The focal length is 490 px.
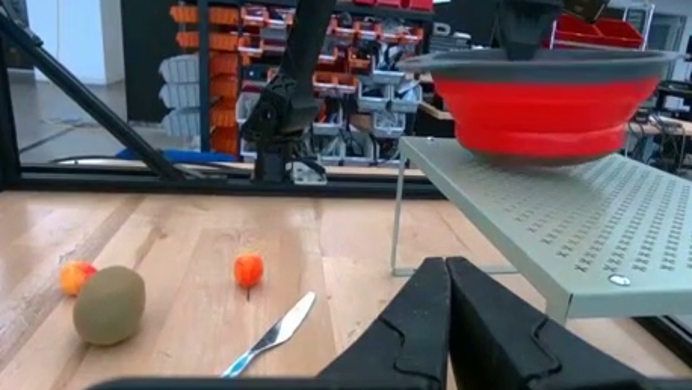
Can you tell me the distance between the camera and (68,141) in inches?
153.64

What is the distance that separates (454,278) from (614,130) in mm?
313

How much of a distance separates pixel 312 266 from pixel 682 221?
36.1 cm

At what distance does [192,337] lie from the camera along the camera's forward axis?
41.1 centimetres

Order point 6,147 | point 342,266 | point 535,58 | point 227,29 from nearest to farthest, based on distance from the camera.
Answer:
point 535,58 < point 342,266 < point 6,147 < point 227,29

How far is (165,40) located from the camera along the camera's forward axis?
15.101ft

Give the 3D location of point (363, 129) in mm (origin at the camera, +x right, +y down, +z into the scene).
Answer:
(96, -334, 2477)

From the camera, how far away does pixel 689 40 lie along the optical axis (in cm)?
467.2

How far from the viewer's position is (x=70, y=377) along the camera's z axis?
360 millimetres

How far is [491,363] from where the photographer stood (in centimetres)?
6.7

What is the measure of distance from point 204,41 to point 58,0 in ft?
10.072

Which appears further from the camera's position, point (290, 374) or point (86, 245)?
point (86, 245)

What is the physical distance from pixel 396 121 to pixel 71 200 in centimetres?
187.1

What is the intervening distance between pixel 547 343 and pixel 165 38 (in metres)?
5.043

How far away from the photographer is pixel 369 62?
2.359 meters

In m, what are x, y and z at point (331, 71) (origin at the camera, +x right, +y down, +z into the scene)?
(-0.063, -0.610, 2.422)

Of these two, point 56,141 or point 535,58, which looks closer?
point 535,58

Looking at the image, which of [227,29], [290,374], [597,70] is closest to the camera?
[597,70]

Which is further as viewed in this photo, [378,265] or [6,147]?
[6,147]

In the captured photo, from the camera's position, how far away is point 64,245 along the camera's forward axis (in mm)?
561

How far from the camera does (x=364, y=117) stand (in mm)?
2451

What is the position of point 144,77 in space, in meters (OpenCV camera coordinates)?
(-1.857, -1.091, 4.710)

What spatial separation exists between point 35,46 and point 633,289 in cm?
73.9
